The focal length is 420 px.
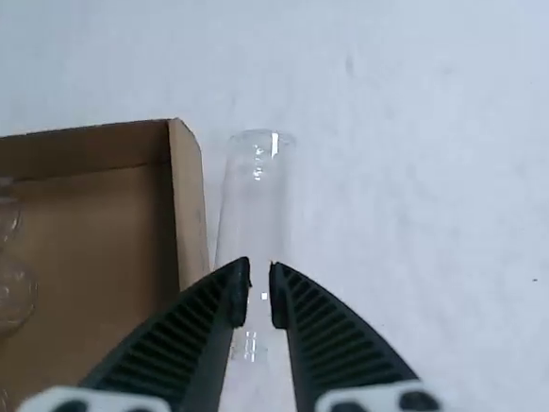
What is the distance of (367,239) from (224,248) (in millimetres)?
81

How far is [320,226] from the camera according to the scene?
0.799 ft

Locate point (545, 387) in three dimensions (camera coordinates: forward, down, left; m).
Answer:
(0.219, 0.094, -0.141)

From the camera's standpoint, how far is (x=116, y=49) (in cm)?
28.1

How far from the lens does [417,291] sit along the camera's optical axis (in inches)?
9.15

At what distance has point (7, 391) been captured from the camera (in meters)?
0.223

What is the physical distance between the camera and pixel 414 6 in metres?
0.285

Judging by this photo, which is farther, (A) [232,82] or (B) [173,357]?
(A) [232,82]

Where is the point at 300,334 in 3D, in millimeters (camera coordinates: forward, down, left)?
(101, 31, -6)

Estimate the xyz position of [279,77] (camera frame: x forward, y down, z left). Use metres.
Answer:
(0.272, -0.081, -0.003)

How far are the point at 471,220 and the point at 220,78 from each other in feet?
0.572

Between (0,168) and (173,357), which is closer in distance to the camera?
(173,357)

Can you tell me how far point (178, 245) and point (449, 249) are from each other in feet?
0.488

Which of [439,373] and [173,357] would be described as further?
[439,373]

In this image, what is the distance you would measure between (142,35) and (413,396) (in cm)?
27.8

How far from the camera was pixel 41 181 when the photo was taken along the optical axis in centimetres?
25.3

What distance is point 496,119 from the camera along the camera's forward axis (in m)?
0.259

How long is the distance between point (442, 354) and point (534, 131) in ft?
0.472

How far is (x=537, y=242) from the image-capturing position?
0.238 metres

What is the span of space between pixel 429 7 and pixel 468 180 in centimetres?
12.2

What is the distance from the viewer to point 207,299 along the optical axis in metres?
0.116
